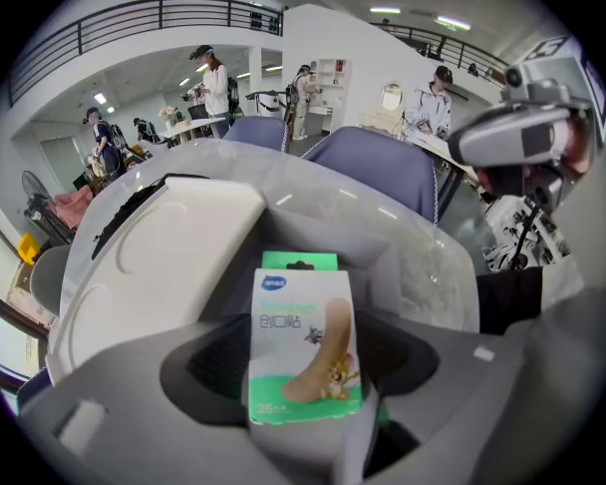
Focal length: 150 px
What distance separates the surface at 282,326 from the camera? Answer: 3.3 inches
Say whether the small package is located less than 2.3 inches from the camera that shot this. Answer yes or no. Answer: No
